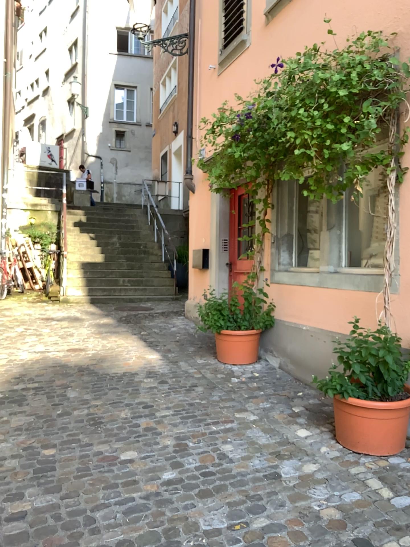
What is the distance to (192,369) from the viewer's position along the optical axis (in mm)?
4418

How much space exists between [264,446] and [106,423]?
3.61 ft

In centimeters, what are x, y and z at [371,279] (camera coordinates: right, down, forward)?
(125, 6, 345)

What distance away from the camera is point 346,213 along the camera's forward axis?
402 centimetres

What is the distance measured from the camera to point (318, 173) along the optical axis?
3.56 m

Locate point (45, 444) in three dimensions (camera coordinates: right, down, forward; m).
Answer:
(-1.01, 1.08, 2.86)

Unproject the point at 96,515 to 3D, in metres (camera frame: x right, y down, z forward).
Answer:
(-0.52, 1.16, 2.18)

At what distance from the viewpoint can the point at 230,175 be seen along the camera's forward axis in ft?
15.1

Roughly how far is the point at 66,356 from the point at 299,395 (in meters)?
2.40

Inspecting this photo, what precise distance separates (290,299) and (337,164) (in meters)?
1.49

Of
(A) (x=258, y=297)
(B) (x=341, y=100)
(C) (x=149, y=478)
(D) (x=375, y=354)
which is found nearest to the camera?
(C) (x=149, y=478)

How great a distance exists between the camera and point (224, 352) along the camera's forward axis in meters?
4.62

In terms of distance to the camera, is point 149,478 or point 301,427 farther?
point 301,427

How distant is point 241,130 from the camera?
4352mm

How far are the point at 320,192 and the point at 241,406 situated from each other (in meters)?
1.78

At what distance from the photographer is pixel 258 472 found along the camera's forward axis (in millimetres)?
2584

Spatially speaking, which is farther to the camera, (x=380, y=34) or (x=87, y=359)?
(x=87, y=359)

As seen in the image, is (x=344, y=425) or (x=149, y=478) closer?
(x=149, y=478)

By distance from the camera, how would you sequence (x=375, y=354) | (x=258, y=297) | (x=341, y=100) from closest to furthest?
(x=375, y=354)
(x=341, y=100)
(x=258, y=297)

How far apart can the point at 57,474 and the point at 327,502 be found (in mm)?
1442

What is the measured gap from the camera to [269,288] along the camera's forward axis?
487 cm

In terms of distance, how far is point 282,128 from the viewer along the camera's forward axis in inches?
132

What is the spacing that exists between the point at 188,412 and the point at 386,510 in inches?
60.3
